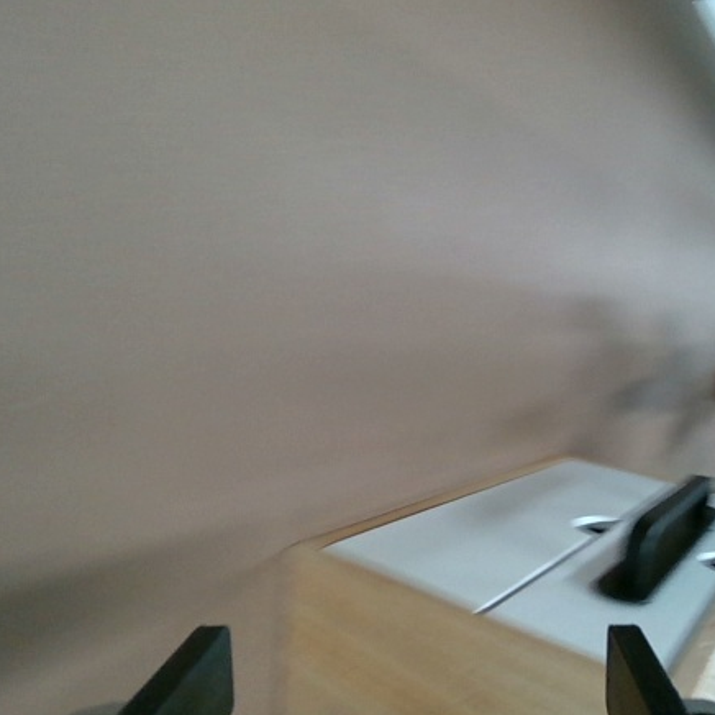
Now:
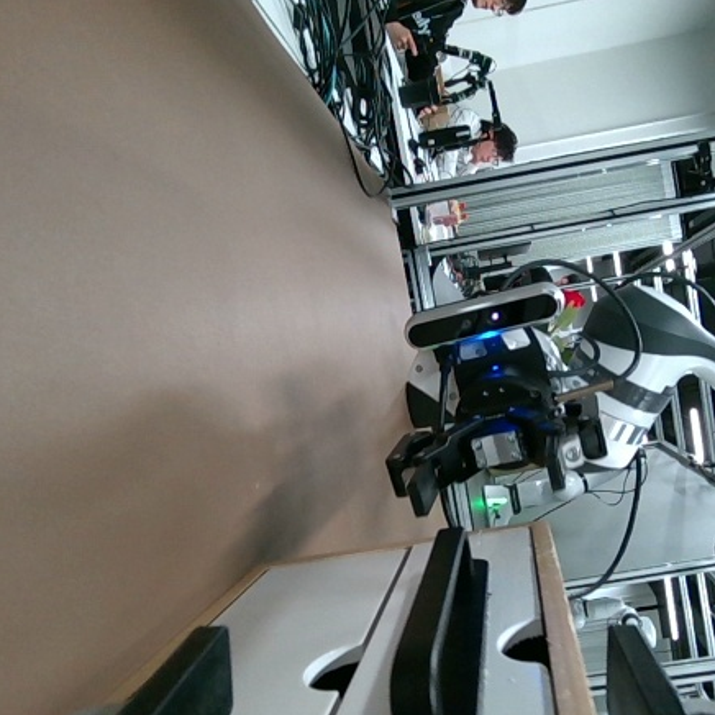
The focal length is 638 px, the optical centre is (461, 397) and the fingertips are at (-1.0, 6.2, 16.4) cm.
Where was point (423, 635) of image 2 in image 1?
[657, 511]
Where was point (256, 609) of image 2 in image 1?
[555, 477]
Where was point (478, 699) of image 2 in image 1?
[671, 570]
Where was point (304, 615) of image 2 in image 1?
[584, 492]
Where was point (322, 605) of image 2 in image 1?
[598, 492]
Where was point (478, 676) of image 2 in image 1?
[676, 562]
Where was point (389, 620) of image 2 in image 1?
[637, 512]
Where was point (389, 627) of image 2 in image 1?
[636, 515]
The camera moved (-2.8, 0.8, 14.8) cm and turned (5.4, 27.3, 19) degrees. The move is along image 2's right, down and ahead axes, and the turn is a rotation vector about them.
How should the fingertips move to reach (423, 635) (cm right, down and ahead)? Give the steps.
Same point in image 1: (657, 511)
Lens distortion: small
Without the rotation = (657, 511) rotated by (-5.4, -27.3, -19) degrees = (388, 549)
Shift in y = 549 - 635 = -86 px
Pixels from centre = 549 - 397 = 152 px
Depth = (focal length · move down - pixels from centre · move ahead) / shift = (638 · 0.8 - 152 · 14.8) / (-86) = (510.4 - 2249.6) / (-86) = -1739.2 / (-86) = 20.2 cm
Right of the camera = (x - centre x) · depth / focal length = (423 - 461) · 20.2 / 638 = -1.2 cm
Down from the camera = (y - centre y) · depth / focal length = (635 - 397) · 20.2 / 638 = 7.5 cm
From the fingertips = (right, down, depth) - fingertips = (-1.2, 7.5, 20.2) - (-1.0, 6.2, 16.4) = (-0.2, 1.3, 3.8) cm
Between the fingers? no
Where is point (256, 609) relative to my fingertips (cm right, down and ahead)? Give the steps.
Same point in image 1: (555, 477)
Lens distortion: small
Without the rotation = (555, 477) rotated by (-5.4, -27.3, -19) degrees = (281, 558)
Shift in y = 558 - 609 = -51 px
Pixels from centre = 558 - 397 = 161 px
Depth = (focal length · move down - pixels from centre · move ahead) / shift = (638 · 0.8 - 161 · 14.8) / (-51) = (510.4 - 2382.8) / (-51) = -1872.4 / (-51) = 36.7 cm
Right of the camera ≈ -11.9 cm
Down from the camera ≈ 12.3 cm
From the fingertips = (right, down, depth) - fingertips = (-11.9, 12.3, 36.7) - (-1.0, 6.2, 16.4) = (-10.9, 6.1, 20.3) cm
Between the fingers? no
